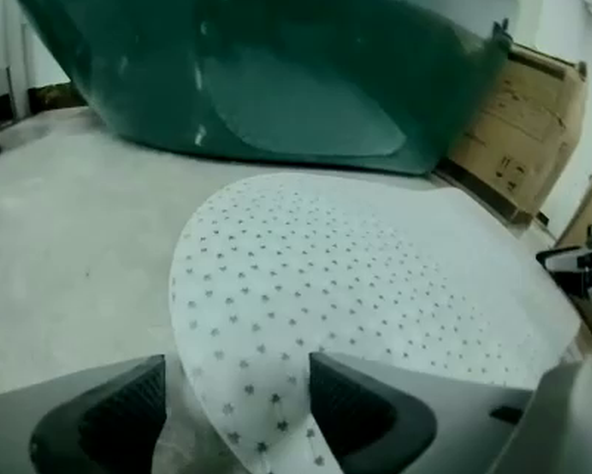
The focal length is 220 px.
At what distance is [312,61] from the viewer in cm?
23.9

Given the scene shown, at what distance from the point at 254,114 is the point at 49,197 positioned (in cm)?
26.6

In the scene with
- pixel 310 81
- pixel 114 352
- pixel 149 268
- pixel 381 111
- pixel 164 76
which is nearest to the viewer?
pixel 114 352

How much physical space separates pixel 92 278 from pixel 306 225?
185 millimetres

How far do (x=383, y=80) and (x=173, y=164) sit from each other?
33.3 cm

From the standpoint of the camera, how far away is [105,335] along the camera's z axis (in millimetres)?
93

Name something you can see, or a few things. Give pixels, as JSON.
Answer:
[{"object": "mat", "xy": [359, 294]}, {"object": "dark green bathtub", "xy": [259, 11]}]

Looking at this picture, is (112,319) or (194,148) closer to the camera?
(112,319)

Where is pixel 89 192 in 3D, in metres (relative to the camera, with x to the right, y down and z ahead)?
(-0.220, -0.052, 0.175)

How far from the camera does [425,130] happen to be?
1.478 feet

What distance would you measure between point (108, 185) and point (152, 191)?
0.190 feet

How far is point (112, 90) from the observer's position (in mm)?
197

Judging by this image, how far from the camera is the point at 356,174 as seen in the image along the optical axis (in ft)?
1.42

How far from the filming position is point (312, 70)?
24.8 cm

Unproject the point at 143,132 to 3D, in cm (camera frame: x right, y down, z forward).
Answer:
(-20.7, -15.4, 25.2)

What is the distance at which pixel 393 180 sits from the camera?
49.5cm

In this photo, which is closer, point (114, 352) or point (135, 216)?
point (114, 352)

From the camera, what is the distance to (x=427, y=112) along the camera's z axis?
1.339ft
